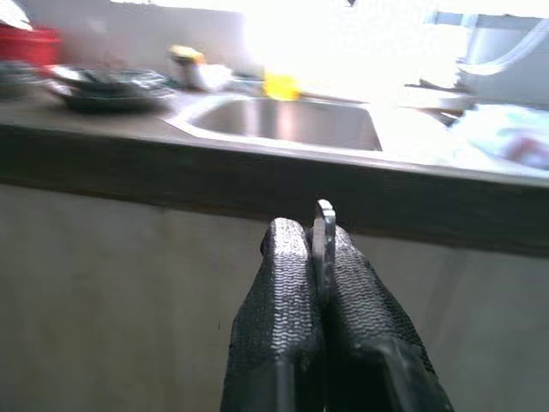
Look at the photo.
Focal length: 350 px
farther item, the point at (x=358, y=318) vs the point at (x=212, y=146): The point at (x=212, y=146)
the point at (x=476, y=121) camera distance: 57 cm
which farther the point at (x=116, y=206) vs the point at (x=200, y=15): The point at (x=200, y=15)
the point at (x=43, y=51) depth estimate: 80 cm
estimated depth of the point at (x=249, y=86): 84 cm
